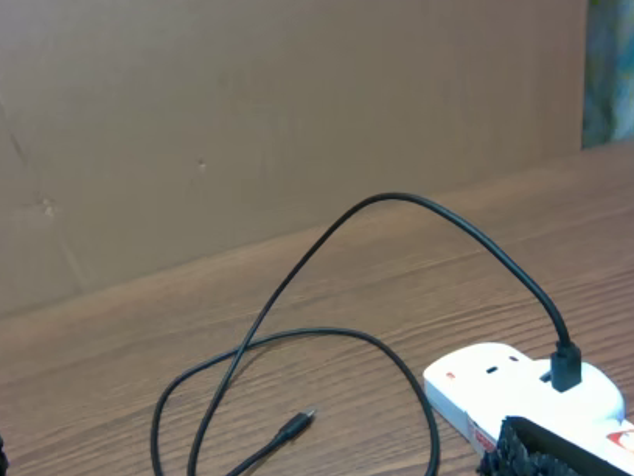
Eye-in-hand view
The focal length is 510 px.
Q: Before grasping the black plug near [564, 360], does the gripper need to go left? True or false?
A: False
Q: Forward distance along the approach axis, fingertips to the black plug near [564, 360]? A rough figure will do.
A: 14 cm
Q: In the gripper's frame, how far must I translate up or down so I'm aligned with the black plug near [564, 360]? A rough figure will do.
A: Down 8 cm
